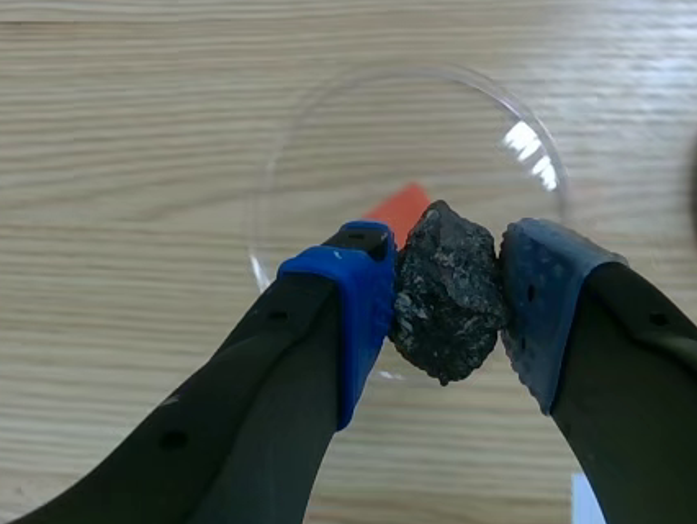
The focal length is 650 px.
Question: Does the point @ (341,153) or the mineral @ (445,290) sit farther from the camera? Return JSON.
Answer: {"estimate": "point @ (341,153)"}

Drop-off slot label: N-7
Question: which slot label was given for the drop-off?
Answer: N-7

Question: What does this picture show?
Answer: A gripper with blue-tipped fingers is holding a dark, rocky lump above a round clear dish and an orange-red piece on a light wood-grain surface.

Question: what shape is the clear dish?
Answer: It's round.

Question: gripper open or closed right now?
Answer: Closed on an object

